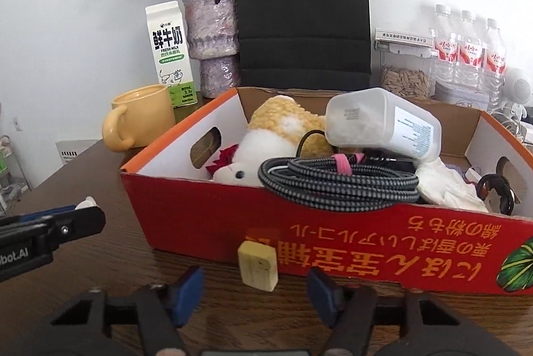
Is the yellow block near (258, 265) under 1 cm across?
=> no
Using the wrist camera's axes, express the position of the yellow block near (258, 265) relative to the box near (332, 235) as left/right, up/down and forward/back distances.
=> 4.0 cm left, then 2.0 cm down, then 1.5 cm forward
